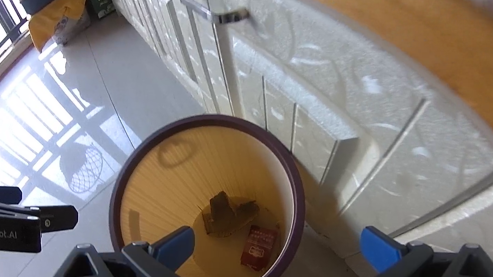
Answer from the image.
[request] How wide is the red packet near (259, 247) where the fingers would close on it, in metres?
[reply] 0.055 m
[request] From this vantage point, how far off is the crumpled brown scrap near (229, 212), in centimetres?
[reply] 48.2 cm
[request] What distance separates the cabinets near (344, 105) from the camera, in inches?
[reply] 6.9 in
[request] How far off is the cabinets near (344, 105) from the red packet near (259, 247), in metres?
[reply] 0.374 m
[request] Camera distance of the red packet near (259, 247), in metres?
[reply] 0.478 m
